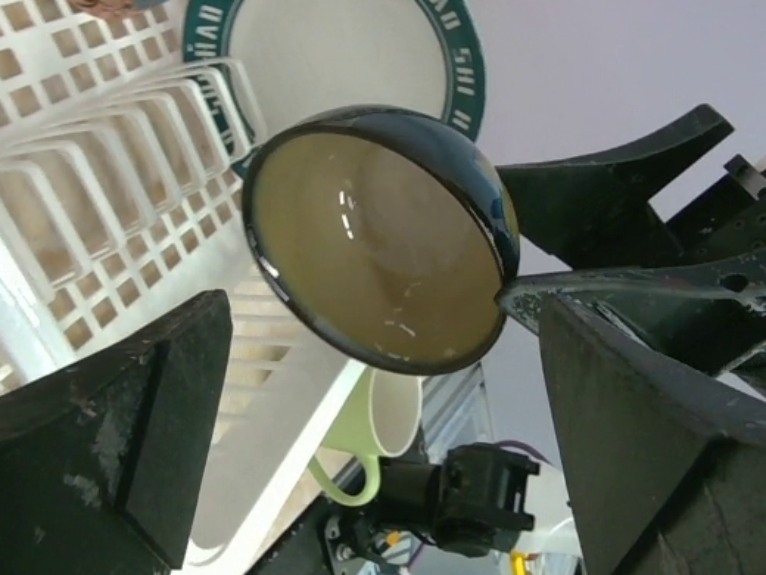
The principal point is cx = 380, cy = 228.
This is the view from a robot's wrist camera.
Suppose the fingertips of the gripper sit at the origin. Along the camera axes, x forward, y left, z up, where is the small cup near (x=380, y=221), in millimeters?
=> 110, 0, 22
